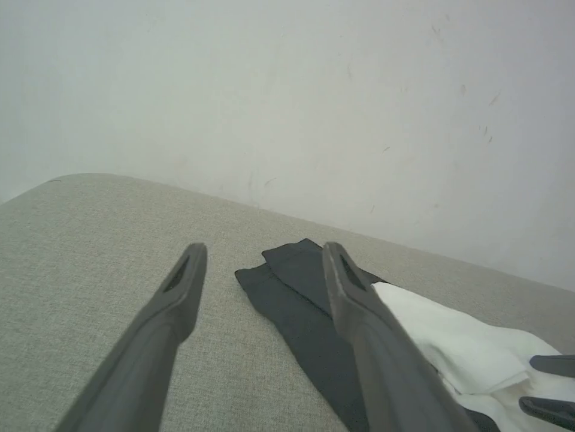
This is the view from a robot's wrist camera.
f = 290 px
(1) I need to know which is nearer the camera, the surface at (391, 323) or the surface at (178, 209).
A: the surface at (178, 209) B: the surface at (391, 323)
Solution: B
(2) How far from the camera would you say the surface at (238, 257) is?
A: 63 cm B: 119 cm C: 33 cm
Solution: C
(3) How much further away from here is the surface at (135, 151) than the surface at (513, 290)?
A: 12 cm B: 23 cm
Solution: A
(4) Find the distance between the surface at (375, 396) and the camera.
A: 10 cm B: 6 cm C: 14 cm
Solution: B
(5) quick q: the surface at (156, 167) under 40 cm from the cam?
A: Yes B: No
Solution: B
